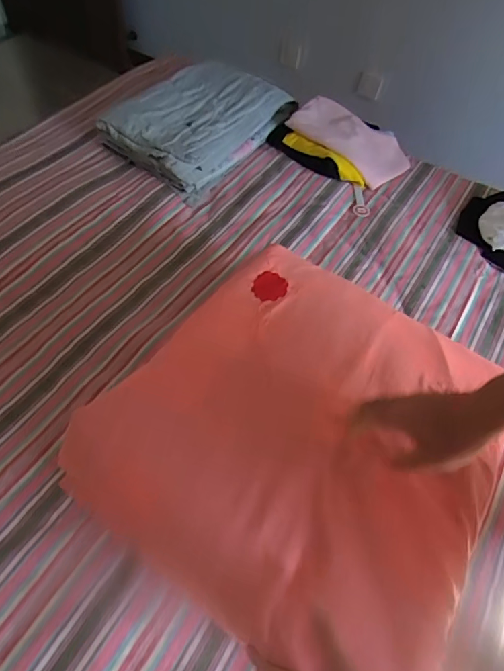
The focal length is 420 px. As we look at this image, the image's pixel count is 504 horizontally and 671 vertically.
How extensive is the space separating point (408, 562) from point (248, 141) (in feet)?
3.381

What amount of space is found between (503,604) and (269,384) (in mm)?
461

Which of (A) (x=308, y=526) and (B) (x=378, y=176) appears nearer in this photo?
(A) (x=308, y=526)

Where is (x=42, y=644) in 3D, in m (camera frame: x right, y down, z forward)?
(-0.269, 0.396, 0.537)

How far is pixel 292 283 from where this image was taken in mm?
703

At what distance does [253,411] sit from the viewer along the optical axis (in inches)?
20.88

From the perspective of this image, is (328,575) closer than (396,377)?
Yes

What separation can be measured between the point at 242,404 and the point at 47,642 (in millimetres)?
397

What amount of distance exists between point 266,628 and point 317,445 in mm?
192

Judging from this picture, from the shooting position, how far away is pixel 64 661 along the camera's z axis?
53.1 cm

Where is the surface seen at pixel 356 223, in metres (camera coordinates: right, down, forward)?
(0.253, -0.272, 1.025)

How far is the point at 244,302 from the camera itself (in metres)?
0.661

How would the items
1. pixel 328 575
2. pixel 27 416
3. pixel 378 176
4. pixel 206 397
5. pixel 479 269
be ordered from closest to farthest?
pixel 328 575 < pixel 206 397 < pixel 27 416 < pixel 479 269 < pixel 378 176

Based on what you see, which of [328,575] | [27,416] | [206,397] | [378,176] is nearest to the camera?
[328,575]

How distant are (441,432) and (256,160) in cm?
91.0

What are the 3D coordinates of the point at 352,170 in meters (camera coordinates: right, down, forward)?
(0.257, -0.421, 1.081)

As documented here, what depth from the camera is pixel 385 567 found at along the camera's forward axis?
44.5cm

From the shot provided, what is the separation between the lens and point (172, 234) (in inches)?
38.55

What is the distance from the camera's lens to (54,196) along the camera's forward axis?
1.020 metres

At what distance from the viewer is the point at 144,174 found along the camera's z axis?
105.9cm

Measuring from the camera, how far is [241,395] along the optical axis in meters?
0.546

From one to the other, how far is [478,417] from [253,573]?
0.906 feet
